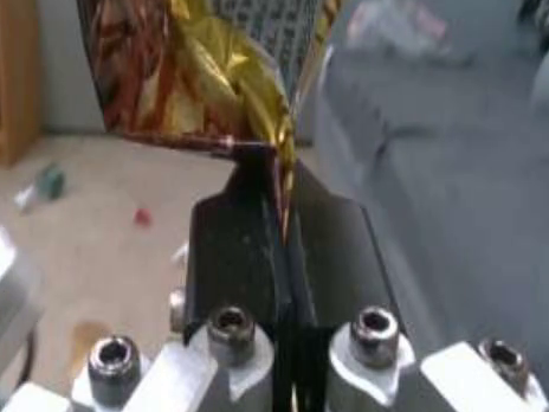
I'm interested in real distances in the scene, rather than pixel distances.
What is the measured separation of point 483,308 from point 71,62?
1518 mm

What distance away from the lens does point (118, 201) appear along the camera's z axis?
4.759 ft

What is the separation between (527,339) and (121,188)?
3.868 feet

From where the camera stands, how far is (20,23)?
1.59m

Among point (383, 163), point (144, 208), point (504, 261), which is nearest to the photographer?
point (504, 261)

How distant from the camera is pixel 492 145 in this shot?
3.111 ft

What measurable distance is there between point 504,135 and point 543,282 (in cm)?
43.8

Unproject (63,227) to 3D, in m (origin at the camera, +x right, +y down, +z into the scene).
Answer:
(-0.499, 0.039, 1.319)

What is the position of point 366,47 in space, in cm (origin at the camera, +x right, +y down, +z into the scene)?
(22.7, -30.0, 147.7)

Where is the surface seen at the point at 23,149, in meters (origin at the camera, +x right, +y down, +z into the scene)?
(-0.750, -0.125, 1.648)

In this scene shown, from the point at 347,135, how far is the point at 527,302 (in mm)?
646

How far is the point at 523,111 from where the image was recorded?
3.685 feet

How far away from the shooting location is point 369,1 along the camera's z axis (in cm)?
151.0

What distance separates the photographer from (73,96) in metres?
1.80

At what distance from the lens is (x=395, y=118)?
3.307 feet

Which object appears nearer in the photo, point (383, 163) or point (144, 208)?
point (383, 163)

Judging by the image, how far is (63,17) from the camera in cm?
173.1

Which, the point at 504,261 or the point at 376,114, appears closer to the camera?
the point at 504,261

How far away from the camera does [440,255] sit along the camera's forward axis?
68.3 cm

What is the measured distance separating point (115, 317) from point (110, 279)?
121mm

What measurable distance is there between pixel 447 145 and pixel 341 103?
0.37m

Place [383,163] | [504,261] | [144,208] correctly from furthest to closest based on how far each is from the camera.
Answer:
[144,208] → [383,163] → [504,261]
